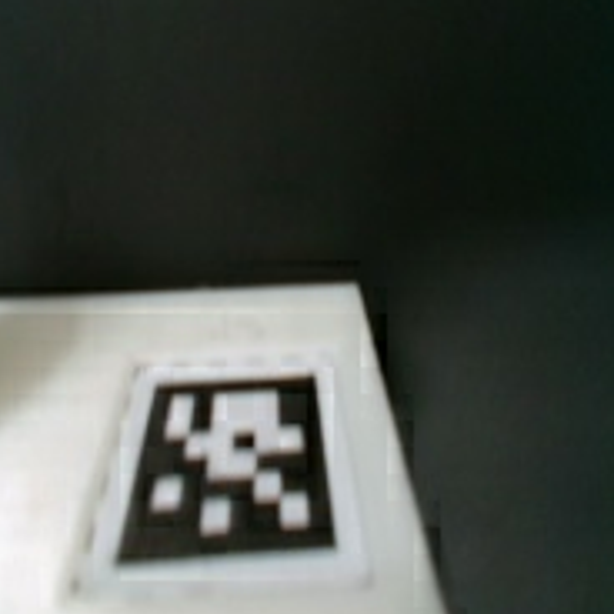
How far is pixel column 238, row 158 from me, looking through this camera in cm? No need to be exact. Format: JSON

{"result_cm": 9}

Estimate the real-world distance between pixel column 148, row 88 and pixel column 285, row 88. Answer in cm. No need to be exact. Format: JSON

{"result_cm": 2}

For this image, determine the depth of pixel column 285, row 88. Answer in cm. No need to be exact. Format: JSON

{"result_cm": 9}

How much distance separates the camera from pixel column 168, row 88 in cm? No need to be exact. Format: JSON

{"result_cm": 9}

Camera distance of pixel column 148, row 88 in cm? No need to be exact. Format: JSON

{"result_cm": 9}

please estimate depth for pixel column 141, row 188
Answer in cm. No need to be exact. Format: JSON

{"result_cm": 9}

